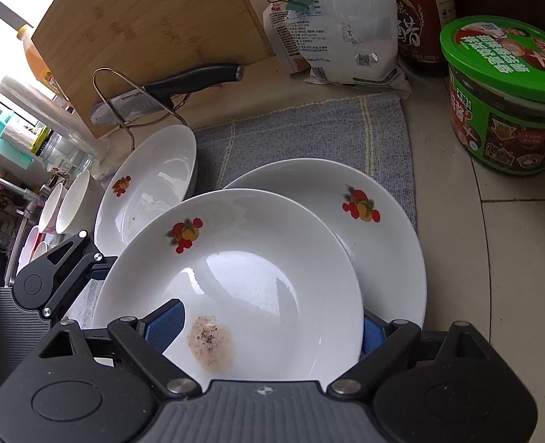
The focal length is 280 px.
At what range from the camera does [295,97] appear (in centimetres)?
27.7

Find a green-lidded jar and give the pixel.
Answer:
(507, 106)

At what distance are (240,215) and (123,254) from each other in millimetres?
86

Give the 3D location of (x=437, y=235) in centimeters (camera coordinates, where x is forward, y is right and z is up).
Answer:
(15.5, 10.4, -0.7)

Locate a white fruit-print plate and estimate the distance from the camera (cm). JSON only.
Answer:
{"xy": [259, 245], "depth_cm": 16.3}

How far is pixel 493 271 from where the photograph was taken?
0.128 meters

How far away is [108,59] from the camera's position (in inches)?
11.05

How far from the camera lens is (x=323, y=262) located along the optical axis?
13.5 centimetres

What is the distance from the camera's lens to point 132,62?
0.913ft

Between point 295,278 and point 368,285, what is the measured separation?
0.045 meters

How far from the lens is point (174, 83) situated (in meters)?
0.273

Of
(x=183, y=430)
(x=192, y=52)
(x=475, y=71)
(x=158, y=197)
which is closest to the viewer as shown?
(x=183, y=430)

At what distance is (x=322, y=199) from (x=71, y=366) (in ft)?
0.545

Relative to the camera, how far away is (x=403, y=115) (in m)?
0.197

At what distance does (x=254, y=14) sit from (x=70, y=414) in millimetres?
304

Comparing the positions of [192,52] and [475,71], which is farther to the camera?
[192,52]

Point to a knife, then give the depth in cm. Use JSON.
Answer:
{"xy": [195, 80], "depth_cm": 26.2}

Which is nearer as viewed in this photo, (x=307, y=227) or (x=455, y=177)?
(x=307, y=227)

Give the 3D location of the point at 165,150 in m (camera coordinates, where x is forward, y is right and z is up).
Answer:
(0.321, -0.131, 0.090)

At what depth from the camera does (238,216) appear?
0.552 ft
